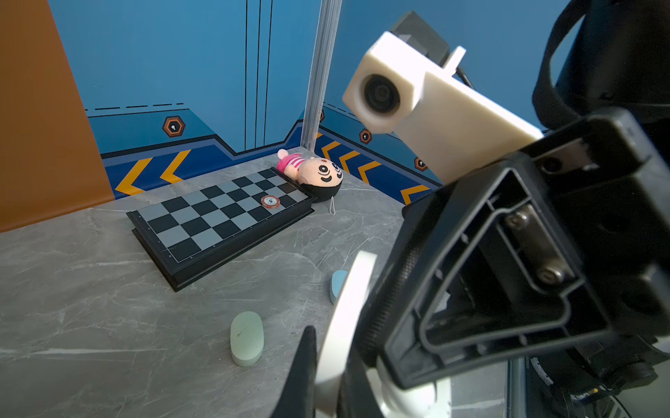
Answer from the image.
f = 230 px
[INFO] grip width for the plush doll at pixel (315, 173) (m): 0.08
[INFO] the plush doll at pixel (315, 173) tip-to-tip length (m): 0.16
[INFO] range the plush doll at pixel (315, 173) to the black-and-grey checkered board at pixel (201, 218) (m): 0.25
[INFO] the black-and-grey checkered board at pixel (201, 218) camera depth (m): 0.42
